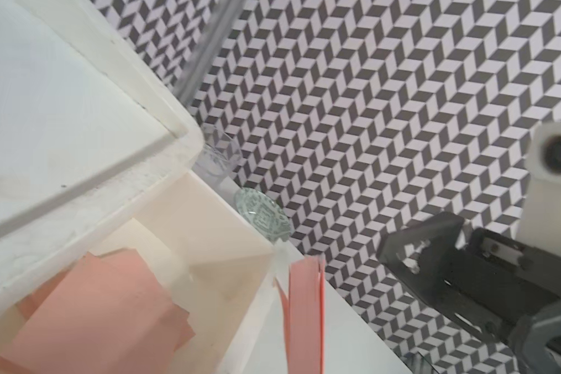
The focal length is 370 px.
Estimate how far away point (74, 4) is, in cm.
25.6
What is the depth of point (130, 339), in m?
0.228
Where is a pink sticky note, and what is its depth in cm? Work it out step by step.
Position in the image: (92, 346)
Endpoints: (42, 304), (169, 363)
Span in pixels = √((169 - 42)² + (363 - 304)²) = 140 px
True span ≈ 7.9 cm
Distance = focal length × true span / span in pixels = 370 × 7.9 / 140 = 20.9 cm
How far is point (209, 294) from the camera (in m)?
0.305
